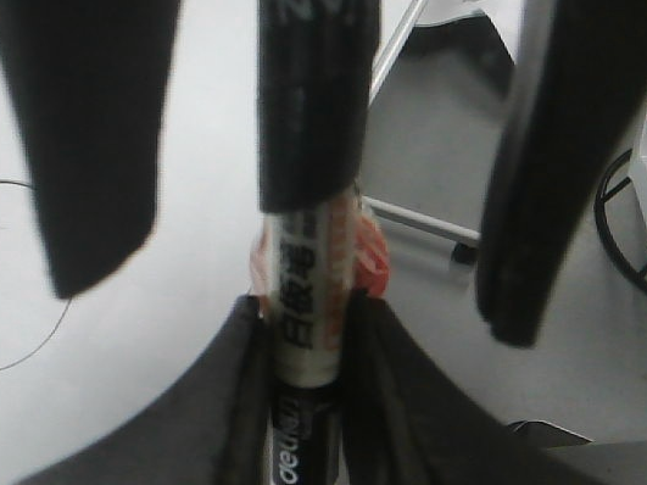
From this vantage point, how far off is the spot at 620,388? About 120.0 centimetres
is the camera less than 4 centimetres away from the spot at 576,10 Nope
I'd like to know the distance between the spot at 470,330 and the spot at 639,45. About 125.4 centimetres
